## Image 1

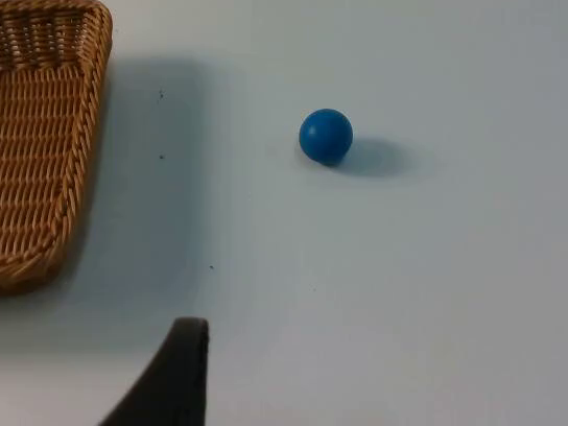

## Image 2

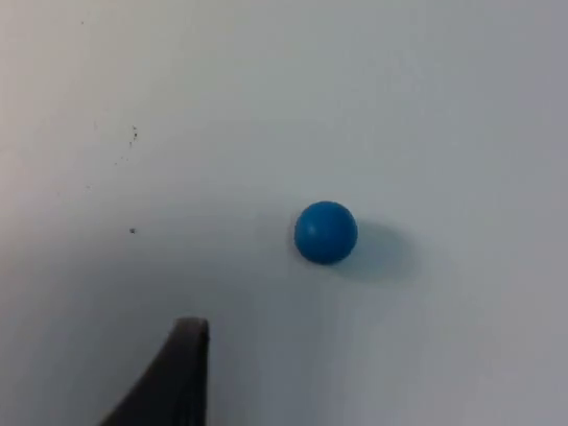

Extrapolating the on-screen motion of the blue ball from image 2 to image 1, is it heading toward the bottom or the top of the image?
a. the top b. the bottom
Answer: a
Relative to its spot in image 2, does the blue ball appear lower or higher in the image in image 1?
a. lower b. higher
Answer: b
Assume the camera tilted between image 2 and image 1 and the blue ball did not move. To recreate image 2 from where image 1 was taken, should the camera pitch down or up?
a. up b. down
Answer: a
